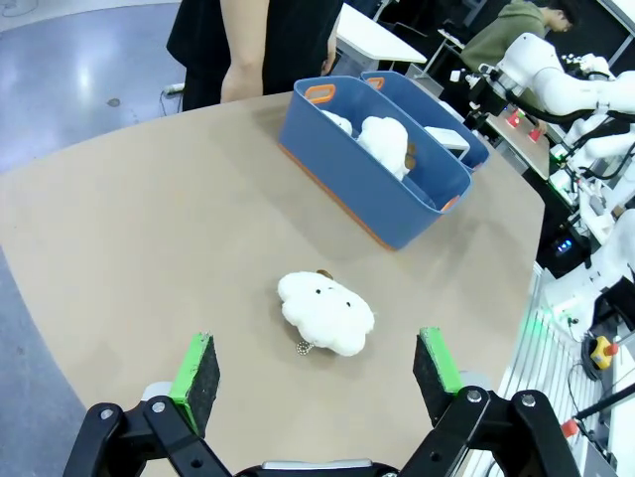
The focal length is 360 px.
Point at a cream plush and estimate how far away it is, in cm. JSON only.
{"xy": [326, 311], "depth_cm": 32.7}
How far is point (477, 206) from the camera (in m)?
0.708
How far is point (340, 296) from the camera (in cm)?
34.4
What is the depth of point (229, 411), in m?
0.279
